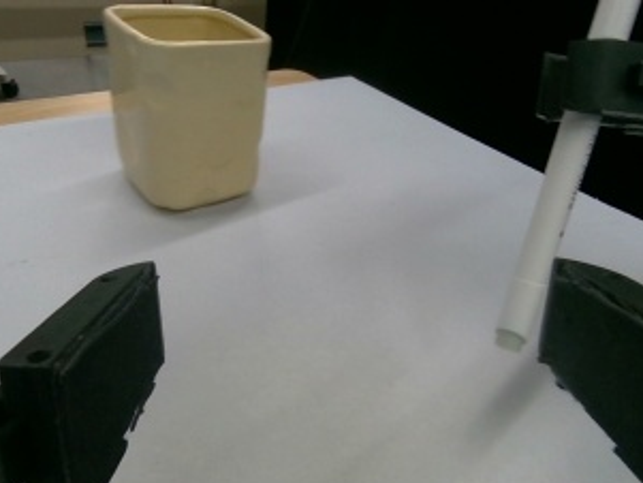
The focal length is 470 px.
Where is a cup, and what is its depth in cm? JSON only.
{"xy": [189, 54], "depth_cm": 24.6}
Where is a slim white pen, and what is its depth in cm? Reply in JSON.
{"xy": [562, 189], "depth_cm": 16.5}
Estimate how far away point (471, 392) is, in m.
0.23
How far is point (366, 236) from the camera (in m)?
0.32
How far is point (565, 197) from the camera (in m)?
0.17
